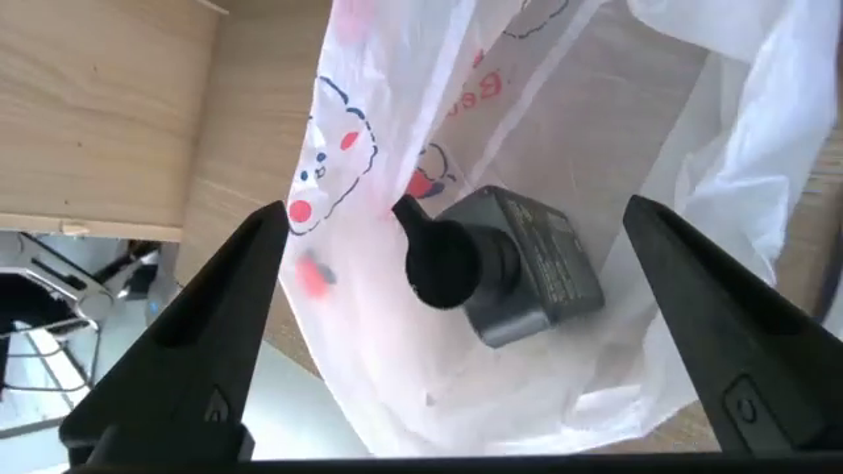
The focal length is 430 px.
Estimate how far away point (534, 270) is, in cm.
17.1
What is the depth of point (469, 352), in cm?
25.5
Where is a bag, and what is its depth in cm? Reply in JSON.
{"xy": [584, 103], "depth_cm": 24.2}
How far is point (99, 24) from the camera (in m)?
0.419
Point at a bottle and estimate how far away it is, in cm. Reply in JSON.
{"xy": [495, 262], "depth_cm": 15.3}
